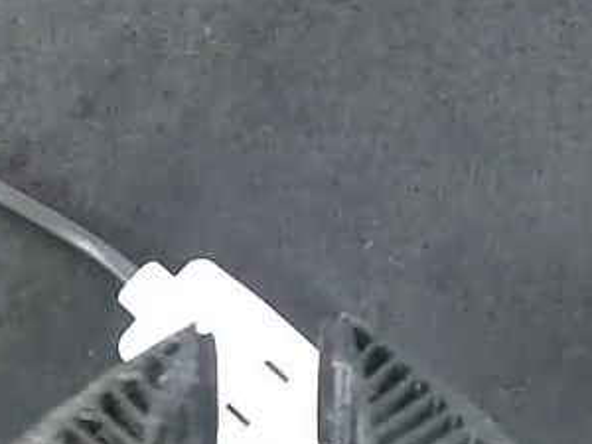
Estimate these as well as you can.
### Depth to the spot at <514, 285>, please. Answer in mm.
204

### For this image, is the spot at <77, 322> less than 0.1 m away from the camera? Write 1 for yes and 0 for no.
0

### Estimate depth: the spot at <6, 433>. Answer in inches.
8

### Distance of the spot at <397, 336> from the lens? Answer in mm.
202

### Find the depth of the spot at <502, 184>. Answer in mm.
208

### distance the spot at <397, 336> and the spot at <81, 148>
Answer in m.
0.09

